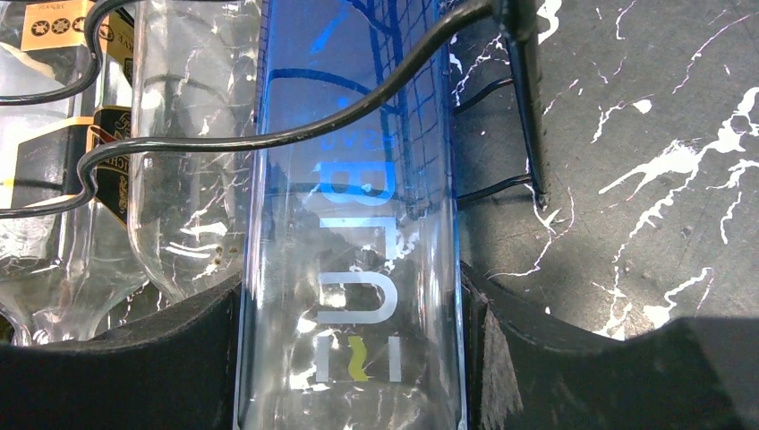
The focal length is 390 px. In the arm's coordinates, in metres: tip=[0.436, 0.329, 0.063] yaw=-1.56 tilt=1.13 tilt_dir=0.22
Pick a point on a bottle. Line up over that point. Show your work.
Bottle: pixel (196, 44)
Spot straight below the gripper: (359, 264)
Error right in the image ≈ -0.076 m
Error up in the image ≈ 0.105 m
Image right, in the arm's axes = (cos(yaw), sin(yaw)) = (cos(-1.56), sin(-1.56)) = (0.011, -1.000)
Image up, in the arm's axes = (-sin(yaw), cos(yaw)) = (1.000, 0.011)
Move = error right * image right + error up * image up = -0.076 * (0.011, -1.000) + 0.105 * (1.000, 0.011) = (0.104, 0.077) m
Goal = tip + move = (0.436, 0.329) + (0.104, 0.077) = (0.540, 0.406) m
Length of the move = sqrt(0.104^2 + 0.077^2) = 0.129 m
Lined up to begin with (within 0.02 m)? 0.129 >= 0.02, so no
